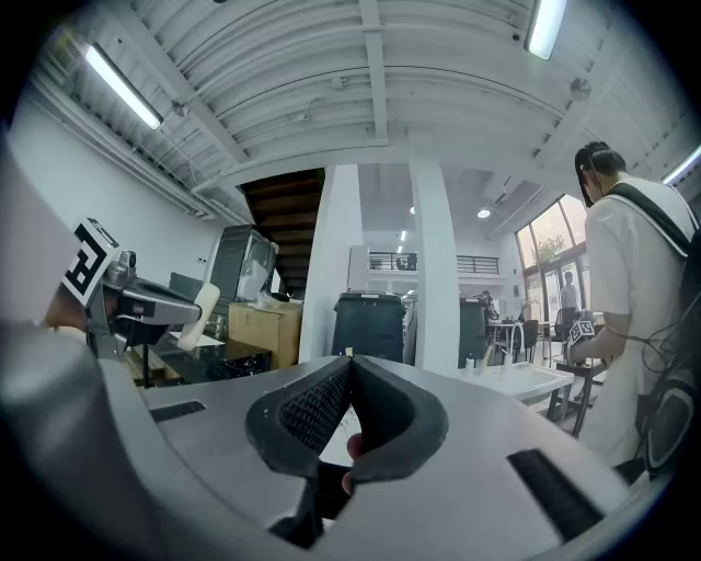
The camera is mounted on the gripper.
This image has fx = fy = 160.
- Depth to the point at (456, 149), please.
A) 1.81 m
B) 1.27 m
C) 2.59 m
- B
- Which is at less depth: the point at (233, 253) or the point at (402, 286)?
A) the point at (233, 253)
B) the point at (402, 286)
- A
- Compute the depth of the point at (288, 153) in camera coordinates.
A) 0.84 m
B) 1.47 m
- B
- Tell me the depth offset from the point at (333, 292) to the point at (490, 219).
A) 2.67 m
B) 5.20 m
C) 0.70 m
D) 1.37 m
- A
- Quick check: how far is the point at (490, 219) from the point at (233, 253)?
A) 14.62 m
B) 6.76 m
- B
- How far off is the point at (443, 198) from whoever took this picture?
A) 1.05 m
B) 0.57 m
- A
